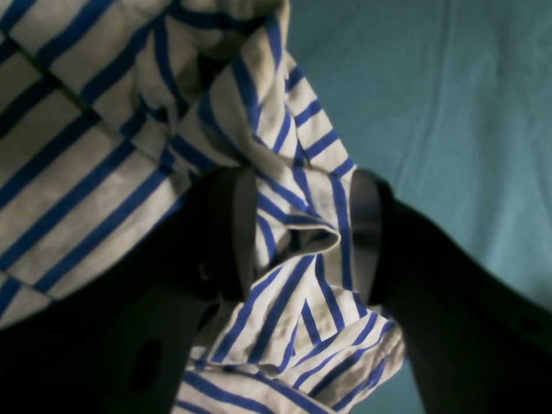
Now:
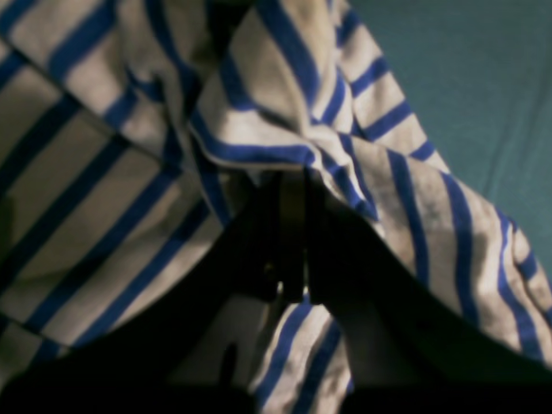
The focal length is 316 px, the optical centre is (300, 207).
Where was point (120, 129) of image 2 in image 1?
[130, 138]
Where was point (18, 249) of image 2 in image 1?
[37, 226]
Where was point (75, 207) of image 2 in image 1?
[87, 193]
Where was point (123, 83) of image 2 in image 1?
[135, 105]
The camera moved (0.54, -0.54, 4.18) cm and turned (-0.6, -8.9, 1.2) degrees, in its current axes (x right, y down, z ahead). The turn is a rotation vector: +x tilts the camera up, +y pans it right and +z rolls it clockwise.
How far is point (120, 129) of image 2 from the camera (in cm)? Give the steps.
In image 1: (130, 138)
Lens distortion: small
Corrected for the turn = (130, 138) rotated by (0.6, 8.9, -1.2) degrees = (187, 142)
Shift in x = 187 - 120 = 67 px
Pixels from centre = 187 - 300 = -113 px
Depth = (focal length × move right - pixels from centre × move ahead) / shift = (316 × 0.54 - (-113) × 4.18) / 67 = (170.64 - (-472.34)) / 67 = 642.98 / 67 = 9.6 cm
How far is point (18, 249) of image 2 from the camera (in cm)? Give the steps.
In image 1: (37, 226)
Lens distortion: small
Corrected for the turn = (37, 226) rotated by (0.6, 8.9, -1.2) degrees = (112, 225)
Shift in x = 112 - 18 = 94 px
Pixels from centre = 112 - 300 = -188 px
Depth = (focal length × move right - pixels from centre × move ahead) / shift = (316 × 0.54 - (-188) × 4.18) / 94 = (170.64 - (-785.84)) / 94 = 956.48 / 94 = 10.2 cm
